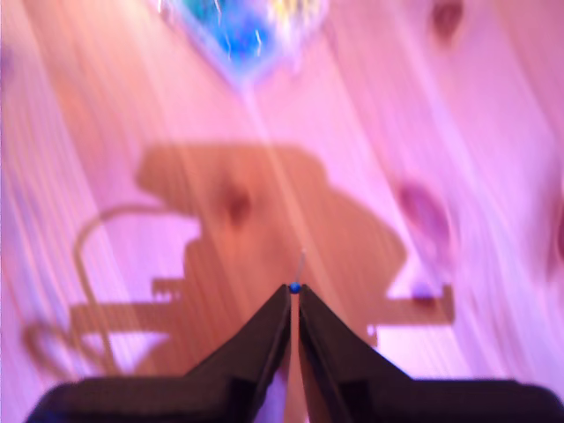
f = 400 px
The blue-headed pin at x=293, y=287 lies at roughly 13 cm from the camera.
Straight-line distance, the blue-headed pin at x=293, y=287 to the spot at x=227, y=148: 10 cm.
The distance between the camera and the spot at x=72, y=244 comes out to 20 cm.
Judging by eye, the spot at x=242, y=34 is 20 cm from the camera.
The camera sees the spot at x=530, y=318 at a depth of 20 cm.
